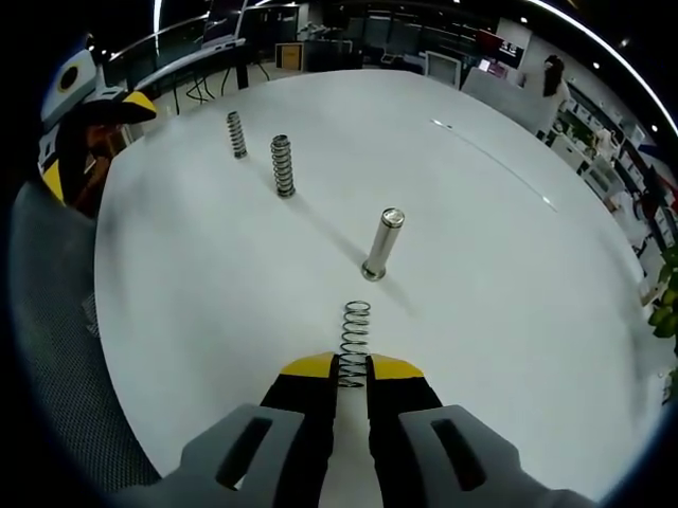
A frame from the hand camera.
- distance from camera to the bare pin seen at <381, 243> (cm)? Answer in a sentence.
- Seen from the camera, the bare pin seen at <381, 243> lies at a depth of 12.8 centimeters.
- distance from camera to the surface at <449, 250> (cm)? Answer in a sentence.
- The estimated depth of the surface at <449, 250> from the camera is 18.1 centimeters.
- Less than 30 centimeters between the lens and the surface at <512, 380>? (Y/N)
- Y
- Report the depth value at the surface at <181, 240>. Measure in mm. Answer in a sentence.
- The surface at <181, 240> has a depth from the camera of 160 millimeters.
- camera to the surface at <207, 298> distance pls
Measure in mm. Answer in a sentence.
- Looking through the camera, the surface at <207, 298> is about 137 millimeters away.
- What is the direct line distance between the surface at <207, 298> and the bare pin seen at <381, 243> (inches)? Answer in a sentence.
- In the real scene, the surface at <207, 298> and the bare pin seen at <381, 243> are separated by 5.0 inches, point to point.
